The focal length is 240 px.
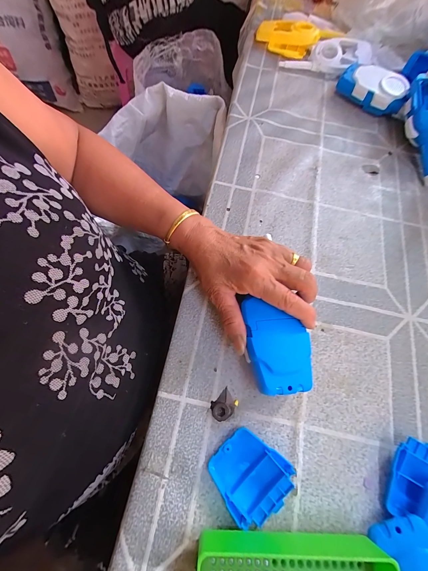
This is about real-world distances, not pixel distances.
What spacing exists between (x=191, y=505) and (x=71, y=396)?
14.3 centimetres

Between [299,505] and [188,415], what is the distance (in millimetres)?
121

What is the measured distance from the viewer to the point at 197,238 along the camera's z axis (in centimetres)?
24.6

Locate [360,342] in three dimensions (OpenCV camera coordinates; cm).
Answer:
(15.7, 6.1, 25.7)

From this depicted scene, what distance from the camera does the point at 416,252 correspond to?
29.2 cm

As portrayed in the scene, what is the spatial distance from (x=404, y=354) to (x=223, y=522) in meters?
0.24

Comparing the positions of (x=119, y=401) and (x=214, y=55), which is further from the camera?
(x=214, y=55)

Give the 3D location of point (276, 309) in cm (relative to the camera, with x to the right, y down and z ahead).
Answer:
(5.9, 2.3, 22.9)

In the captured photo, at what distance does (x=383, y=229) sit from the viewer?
0.30 metres

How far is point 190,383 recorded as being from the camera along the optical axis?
238mm

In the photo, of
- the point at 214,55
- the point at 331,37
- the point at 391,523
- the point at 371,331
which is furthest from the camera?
the point at 214,55

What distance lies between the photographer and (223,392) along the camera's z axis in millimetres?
239

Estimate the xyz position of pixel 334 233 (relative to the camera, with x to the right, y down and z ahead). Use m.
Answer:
(0.151, -0.064, 0.300)

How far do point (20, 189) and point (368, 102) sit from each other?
0.44m

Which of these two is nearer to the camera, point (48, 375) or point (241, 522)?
point (48, 375)

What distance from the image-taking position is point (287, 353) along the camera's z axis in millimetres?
218

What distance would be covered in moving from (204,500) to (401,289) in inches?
11.68

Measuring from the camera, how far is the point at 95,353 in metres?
0.19

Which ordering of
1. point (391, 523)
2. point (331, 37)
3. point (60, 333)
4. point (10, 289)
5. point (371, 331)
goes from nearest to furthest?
1. point (10, 289)
2. point (60, 333)
3. point (391, 523)
4. point (371, 331)
5. point (331, 37)

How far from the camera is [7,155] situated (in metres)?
0.15

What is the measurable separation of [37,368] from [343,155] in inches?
16.52

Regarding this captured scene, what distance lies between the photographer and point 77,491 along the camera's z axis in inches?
8.44

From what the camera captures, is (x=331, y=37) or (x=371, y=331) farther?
(x=331, y=37)
